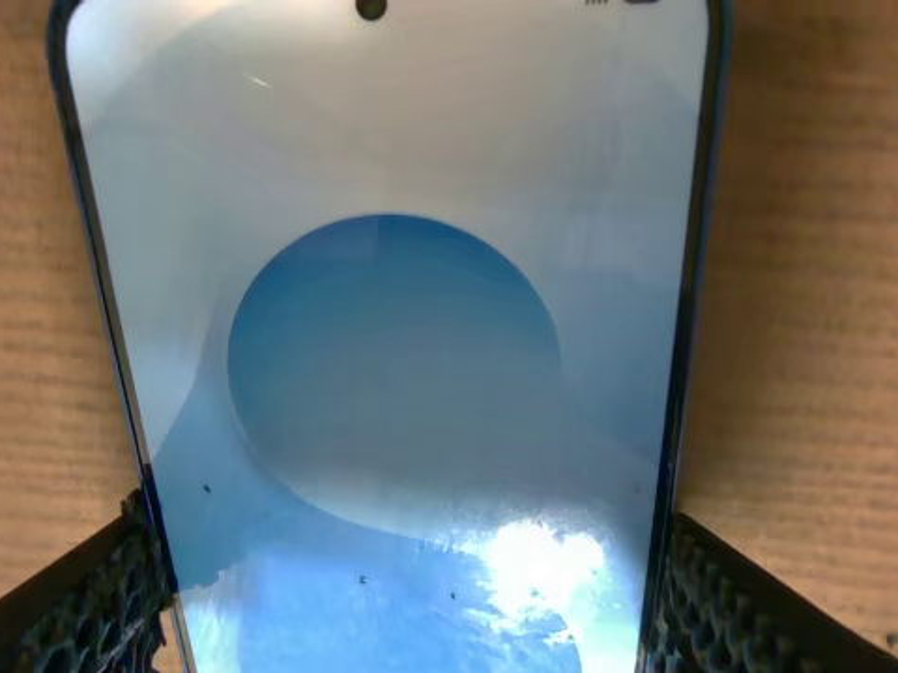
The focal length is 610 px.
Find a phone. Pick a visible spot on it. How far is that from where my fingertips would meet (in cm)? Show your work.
Where the fingertips would meet: pixel (406, 551), depth ≈ 9.5 cm
Phone: pixel (393, 176), depth ≈ 6.9 cm
Forward = object depth − fingertip depth = 6.9 − 9.5 = -2.6 cm
Right of the fingertips ≈ -0.1 cm
Down from the fingertips ≈ -5.2 cm
Total distance = √(forward² + right² + down²) = √((-2.6)² + (-0.1)² + (-5.2)²) = 5.8 cm
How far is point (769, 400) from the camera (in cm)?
8.7
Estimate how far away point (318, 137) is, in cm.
6.8
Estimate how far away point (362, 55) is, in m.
0.06
